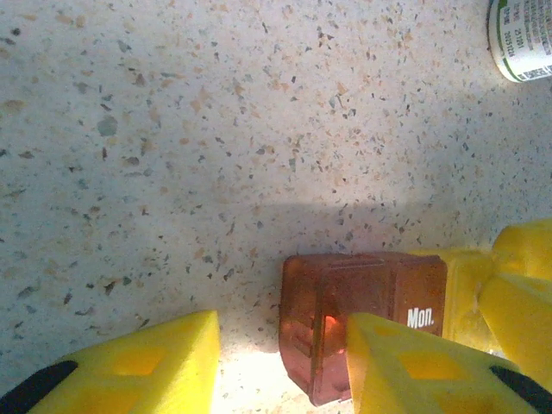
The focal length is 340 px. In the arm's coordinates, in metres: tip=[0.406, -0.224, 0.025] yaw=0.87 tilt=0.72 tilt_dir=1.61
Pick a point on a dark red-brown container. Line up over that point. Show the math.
Dark red-brown container: at (362, 285)
Going straight down, the gripper lands at: (256, 315)
Error right in the picture ≈ 0.024 m
Error up in the picture ≈ 0.011 m
Picture right, in the arm's axes = (cos(yaw), sin(yaw)) = (cos(0.87), sin(0.87)) = (0.645, 0.764)
Picture up, in the arm's axes = (-sin(yaw), cos(yaw)) = (-0.764, 0.645)
Move = error right × picture right + error up × picture up = 0.024 × (0.645, 0.764) + 0.011 × (-0.764, 0.645) = (0.007, 0.025) m
Target = tip + move = (0.406, -0.224) + (0.007, 0.025) = (0.413, -0.199) m
Length of the move = √(0.007² + 0.025²) = 0.026 m
Lined up before the move (within 0.02 m)? 0.026 ≥ 0.02, so no
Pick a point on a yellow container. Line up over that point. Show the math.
Yellow container: at (461, 285)
Going straight down, the gripper lands at: (256, 315)
Error right in the picture ≈ 0.068 m
Error up in the picture ≈ 0.006 m
Picture right, in the arm's axes = (cos(yaw), sin(yaw)) = (cos(0.87), sin(0.87)) = (0.645, 0.764)
Picture up, in the arm's axes = (-sin(yaw), cos(yaw)) = (-0.764, 0.645)
Move = error right × picture right + error up × picture up = 0.068 × (0.645, 0.764) + 0.006 × (-0.764, 0.645) = (0.039, 0.056) m
Target = tip + move = (0.406, -0.224) + (0.039, 0.056) = (0.445, -0.168) m
Length of the move = √(0.039² + 0.056²) = 0.068 m
Lined up before the move (within 0.02 m)? 0.068 ≥ 0.02, so no
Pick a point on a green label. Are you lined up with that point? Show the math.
Green label: at (522, 39)
Going straight down, the gripper lands at: (256, 315)
Error right in the picture ≈ 0.129 m
Error up in the picture ≈ 0.112 m
Picture right, in the arm's axes = (cos(yaw), sin(yaw)) = (cos(0.87), sin(0.87)) = (0.645, 0.764)
Picture up, in the arm's axes = (-sin(yaw), cos(yaw)) = (-0.764, 0.645)
Move = error right × picture right + error up × picture up = 0.129 × (0.645, 0.764) + 0.112 × (-0.764, 0.645) = (-0.002, 0.171) m
Target = tip + move = (0.406, -0.224) + (-0.002, 0.171) = (0.404, -0.053) m
Length of the move = √((-0.002)² + 0.171²) = 0.171 m
Lined up (within 0.02 m)? 0.171 ≥ 0.02, so no
